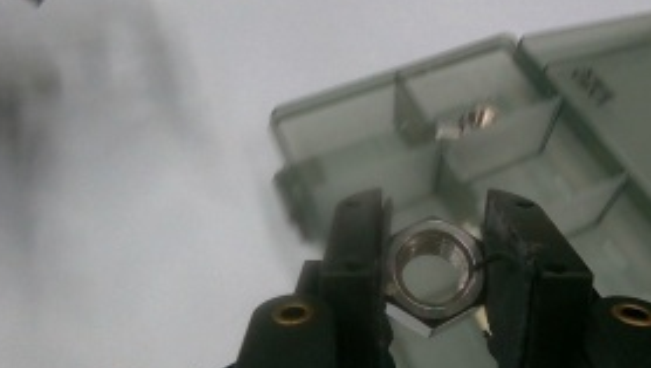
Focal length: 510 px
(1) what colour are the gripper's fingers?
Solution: the gripper's fingers are black.
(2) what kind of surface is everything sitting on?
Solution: it's a plain white or light grey surface.
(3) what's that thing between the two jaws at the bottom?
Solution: it's a metal hex nut.
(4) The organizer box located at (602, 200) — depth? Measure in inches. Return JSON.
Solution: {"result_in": 8.2}
